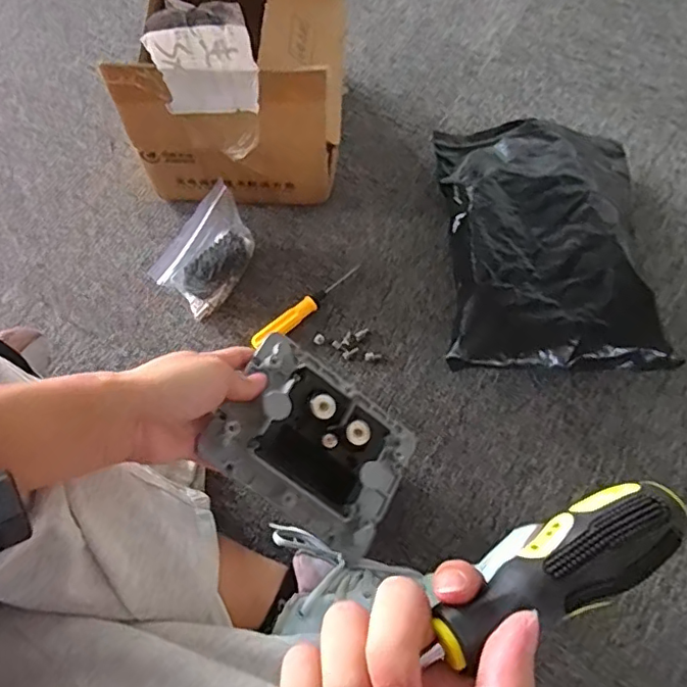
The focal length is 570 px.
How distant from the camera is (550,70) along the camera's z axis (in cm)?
65.4

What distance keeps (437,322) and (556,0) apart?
44.0cm

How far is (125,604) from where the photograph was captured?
1.151 ft

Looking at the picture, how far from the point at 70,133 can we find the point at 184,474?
403mm

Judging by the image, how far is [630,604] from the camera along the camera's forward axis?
18.38 inches

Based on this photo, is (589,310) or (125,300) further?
(125,300)

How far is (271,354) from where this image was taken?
1.420 feet

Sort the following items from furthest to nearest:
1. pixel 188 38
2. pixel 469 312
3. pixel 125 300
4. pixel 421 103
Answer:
pixel 421 103 > pixel 125 300 > pixel 469 312 > pixel 188 38

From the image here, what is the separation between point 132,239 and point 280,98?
228mm

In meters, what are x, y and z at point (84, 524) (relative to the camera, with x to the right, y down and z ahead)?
(-0.158, 0.110, 0.335)

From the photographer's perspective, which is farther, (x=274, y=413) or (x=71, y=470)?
(x=274, y=413)

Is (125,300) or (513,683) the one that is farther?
(125,300)

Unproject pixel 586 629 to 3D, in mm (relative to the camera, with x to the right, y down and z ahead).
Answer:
(186, 220, 458)

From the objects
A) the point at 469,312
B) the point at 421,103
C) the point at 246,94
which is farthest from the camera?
the point at 421,103

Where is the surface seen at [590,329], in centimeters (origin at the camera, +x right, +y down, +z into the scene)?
(19.6, -1.2, 47.5)

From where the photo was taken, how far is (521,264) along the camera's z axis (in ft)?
1.63

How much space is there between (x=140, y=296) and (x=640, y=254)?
48.4 centimetres

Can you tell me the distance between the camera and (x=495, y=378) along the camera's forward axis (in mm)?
523

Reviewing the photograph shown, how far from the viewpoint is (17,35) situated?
0.65 meters

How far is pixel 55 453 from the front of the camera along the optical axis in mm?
314

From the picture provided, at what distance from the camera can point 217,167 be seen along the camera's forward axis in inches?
20.59

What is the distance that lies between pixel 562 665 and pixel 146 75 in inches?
21.52

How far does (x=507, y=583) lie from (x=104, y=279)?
47.4 centimetres
